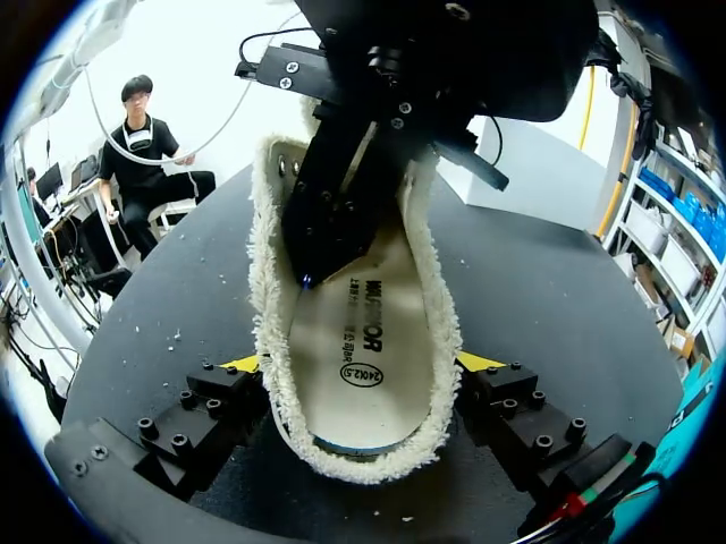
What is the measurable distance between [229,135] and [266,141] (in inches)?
67.10

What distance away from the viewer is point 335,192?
10.2 cm

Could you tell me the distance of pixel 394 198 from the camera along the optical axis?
0.102 meters

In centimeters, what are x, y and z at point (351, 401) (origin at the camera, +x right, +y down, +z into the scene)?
(-0.4, 5.1, 8.2)

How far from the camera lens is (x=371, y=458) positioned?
6.4 cm

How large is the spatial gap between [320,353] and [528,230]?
312 millimetres

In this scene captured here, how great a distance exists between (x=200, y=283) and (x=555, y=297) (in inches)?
12.20

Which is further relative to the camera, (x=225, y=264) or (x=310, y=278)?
(x=225, y=264)

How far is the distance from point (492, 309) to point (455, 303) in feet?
0.102

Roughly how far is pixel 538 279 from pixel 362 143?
209 millimetres

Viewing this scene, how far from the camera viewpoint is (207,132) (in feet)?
4.043

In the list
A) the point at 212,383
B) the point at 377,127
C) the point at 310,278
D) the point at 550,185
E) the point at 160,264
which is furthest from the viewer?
the point at 550,185

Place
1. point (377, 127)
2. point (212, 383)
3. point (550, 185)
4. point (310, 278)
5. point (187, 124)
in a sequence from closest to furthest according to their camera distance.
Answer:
1. point (212, 383)
2. point (377, 127)
3. point (310, 278)
4. point (550, 185)
5. point (187, 124)

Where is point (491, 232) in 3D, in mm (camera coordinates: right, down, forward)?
(150, -41, 248)

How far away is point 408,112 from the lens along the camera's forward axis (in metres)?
0.076

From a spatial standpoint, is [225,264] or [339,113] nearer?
[339,113]

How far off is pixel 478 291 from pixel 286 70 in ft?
0.610

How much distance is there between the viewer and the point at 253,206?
0.845 ft

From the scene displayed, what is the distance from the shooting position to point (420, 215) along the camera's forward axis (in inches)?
4.29

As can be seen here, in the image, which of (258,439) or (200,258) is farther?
(200,258)

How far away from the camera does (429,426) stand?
0.061 metres

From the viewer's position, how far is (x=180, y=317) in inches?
5.10

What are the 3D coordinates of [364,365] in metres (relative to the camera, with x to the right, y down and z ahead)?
(0.001, 0.041, 0.096)
